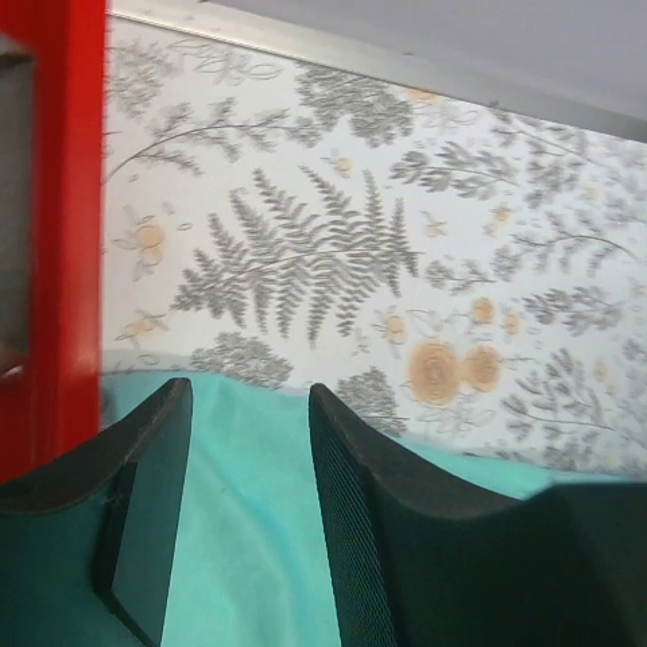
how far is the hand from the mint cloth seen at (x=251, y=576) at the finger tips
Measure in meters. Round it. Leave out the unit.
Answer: 0.17
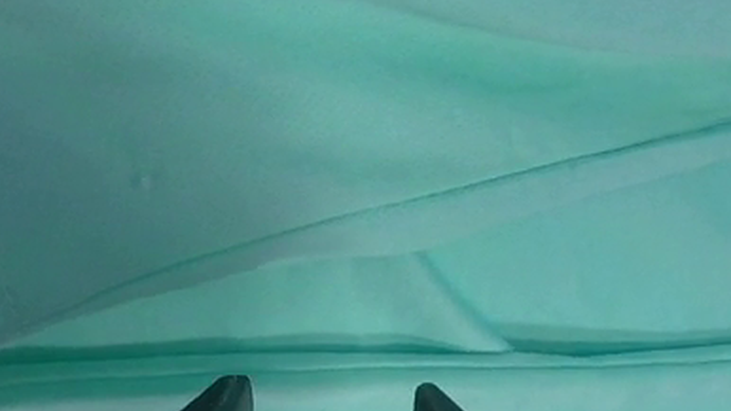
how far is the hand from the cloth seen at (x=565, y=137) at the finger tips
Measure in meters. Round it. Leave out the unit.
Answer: 0.10
